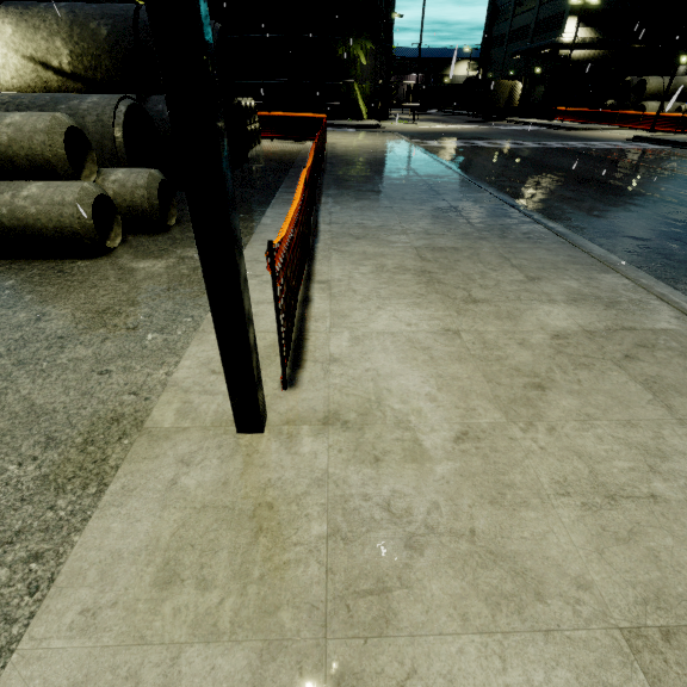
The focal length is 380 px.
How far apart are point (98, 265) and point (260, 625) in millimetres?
5454

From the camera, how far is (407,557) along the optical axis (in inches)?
72.0

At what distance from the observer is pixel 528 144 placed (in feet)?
71.2

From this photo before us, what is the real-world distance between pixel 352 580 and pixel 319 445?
33.7 inches

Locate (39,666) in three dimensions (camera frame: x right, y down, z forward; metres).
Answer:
(-1.19, 1.27, 1.47)

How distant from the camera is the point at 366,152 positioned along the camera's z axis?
1576 centimetres

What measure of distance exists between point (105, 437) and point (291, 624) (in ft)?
6.26

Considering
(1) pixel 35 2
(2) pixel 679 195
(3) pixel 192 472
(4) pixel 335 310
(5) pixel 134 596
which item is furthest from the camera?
(2) pixel 679 195

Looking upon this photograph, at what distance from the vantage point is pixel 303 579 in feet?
5.73

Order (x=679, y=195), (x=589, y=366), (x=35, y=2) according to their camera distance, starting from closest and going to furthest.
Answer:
(x=589, y=366) → (x=35, y=2) → (x=679, y=195)

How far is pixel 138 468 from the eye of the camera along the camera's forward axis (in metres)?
2.29

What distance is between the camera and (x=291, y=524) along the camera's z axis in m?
1.98

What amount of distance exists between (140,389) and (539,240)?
6004mm

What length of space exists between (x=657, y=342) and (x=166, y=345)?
4.65 metres

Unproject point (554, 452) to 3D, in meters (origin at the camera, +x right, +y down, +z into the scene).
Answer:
(1.35, 0.70, 2.39)

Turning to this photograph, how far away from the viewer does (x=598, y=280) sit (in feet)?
15.6

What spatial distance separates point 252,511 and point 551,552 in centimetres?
155

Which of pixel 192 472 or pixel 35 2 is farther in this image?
pixel 35 2

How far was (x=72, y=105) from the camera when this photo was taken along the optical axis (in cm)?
708

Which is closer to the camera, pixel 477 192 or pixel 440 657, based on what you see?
pixel 440 657

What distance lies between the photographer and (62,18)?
29.4ft

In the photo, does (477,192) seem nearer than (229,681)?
No

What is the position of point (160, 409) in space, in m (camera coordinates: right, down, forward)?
(-1.30, 0.48, 2.73)
